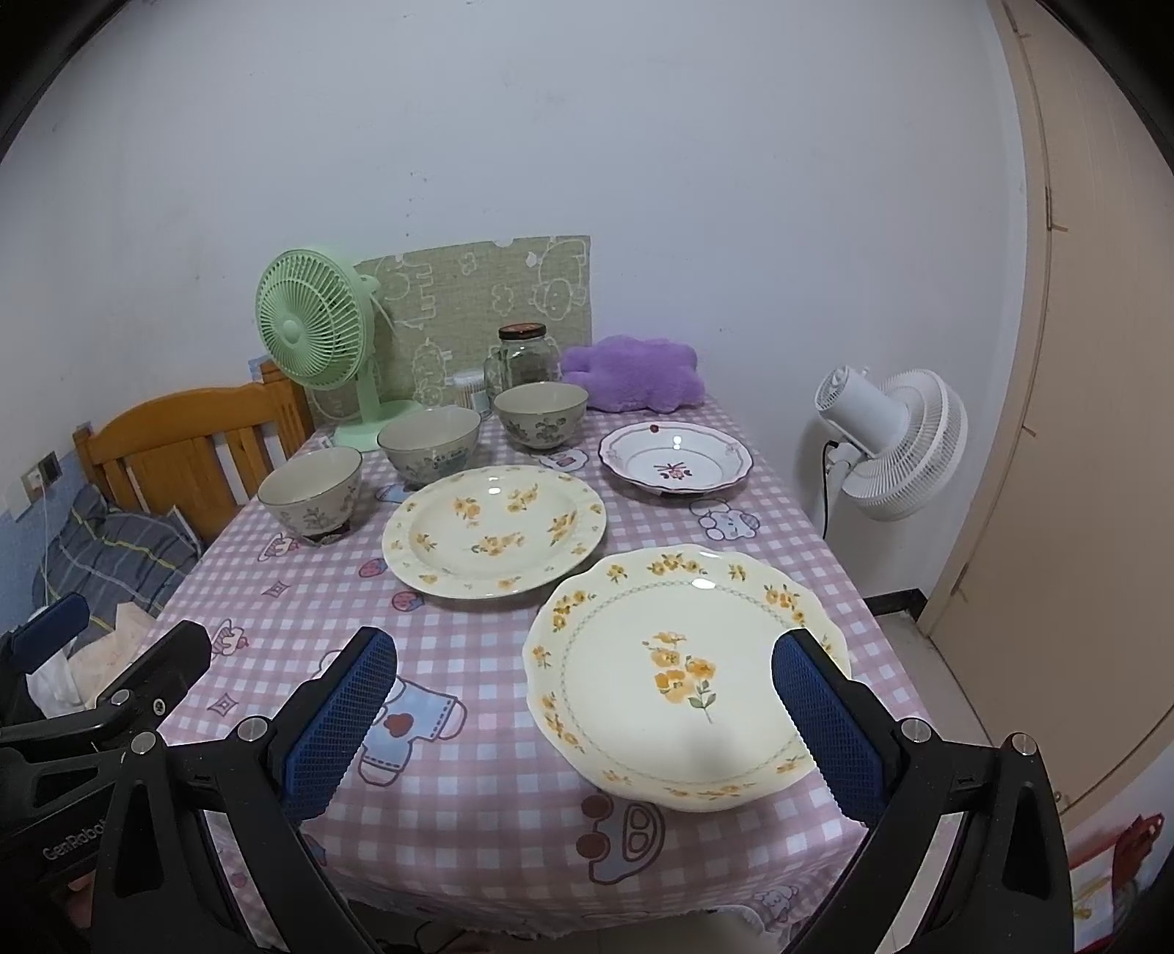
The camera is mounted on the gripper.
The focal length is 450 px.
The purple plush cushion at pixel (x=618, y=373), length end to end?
0.216 m

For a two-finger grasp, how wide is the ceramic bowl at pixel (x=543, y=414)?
0.105 m

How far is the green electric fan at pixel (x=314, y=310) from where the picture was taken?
0.467 m

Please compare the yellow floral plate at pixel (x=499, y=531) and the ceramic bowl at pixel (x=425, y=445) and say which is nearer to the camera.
The yellow floral plate

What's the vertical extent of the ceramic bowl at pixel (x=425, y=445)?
0.069 m

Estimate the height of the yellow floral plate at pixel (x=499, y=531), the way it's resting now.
0.034 m

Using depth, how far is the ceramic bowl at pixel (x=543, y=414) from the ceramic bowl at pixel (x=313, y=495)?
0.288 m

